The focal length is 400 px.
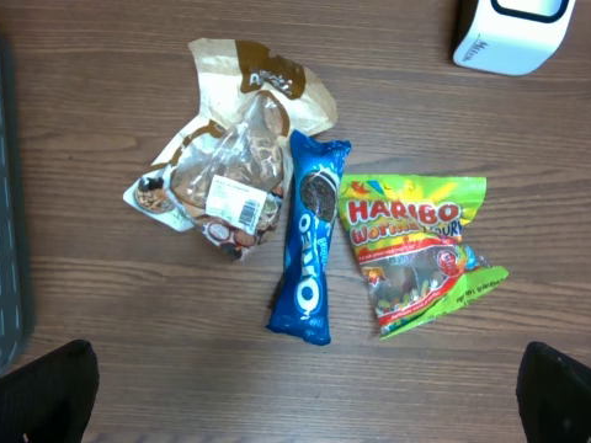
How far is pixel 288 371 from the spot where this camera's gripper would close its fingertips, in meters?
0.32

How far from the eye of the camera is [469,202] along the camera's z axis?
391 millimetres

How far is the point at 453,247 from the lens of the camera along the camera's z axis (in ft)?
1.26

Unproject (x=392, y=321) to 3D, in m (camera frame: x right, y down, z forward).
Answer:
(0.095, 0.099, 0.392)

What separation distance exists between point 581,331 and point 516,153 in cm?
20.0

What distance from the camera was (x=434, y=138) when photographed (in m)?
0.42

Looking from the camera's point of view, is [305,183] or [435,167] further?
[435,167]

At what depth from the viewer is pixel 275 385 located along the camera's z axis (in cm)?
39.1

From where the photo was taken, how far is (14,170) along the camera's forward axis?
38.0 centimetres

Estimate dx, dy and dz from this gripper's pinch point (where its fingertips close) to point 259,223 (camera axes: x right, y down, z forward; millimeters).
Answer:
(-33, -32, 261)

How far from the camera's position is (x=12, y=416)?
0.231 ft

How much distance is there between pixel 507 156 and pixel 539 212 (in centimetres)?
6.8

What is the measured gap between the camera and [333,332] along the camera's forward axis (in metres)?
0.40

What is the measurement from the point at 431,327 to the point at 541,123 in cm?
25.0

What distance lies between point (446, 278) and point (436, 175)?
109mm

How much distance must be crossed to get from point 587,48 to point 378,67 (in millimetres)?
239

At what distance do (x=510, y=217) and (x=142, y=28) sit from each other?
42.9cm

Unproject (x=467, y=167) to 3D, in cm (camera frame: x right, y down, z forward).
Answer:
(18.1, -5.6, 41.7)

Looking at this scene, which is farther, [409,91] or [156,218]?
[409,91]

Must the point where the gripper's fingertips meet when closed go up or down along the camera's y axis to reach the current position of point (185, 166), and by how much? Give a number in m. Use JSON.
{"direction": "up", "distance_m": 0.084}

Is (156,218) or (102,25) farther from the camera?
(102,25)

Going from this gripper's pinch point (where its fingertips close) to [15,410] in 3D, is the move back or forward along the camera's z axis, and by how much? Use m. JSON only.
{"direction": "back", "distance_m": 0.024}

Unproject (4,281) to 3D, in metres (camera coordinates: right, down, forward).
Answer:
(-0.234, 0.048, 0.323)

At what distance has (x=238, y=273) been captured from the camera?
397mm

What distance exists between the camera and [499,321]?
0.41 meters
